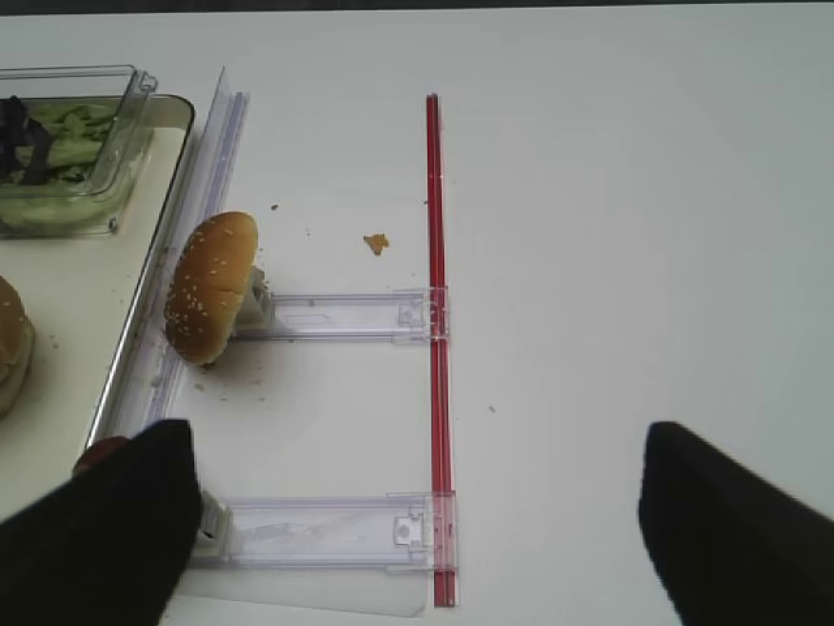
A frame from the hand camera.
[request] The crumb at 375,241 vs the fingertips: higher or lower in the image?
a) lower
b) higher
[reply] b)
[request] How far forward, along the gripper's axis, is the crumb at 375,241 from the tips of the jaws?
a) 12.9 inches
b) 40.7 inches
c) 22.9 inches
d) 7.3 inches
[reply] a)
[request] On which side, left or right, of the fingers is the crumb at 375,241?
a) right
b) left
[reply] b)
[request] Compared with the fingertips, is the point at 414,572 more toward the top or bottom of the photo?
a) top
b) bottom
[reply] b)
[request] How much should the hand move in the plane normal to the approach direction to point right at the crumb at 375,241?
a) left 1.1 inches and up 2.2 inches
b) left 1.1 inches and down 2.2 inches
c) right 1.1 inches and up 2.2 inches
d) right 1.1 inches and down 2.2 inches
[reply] b)
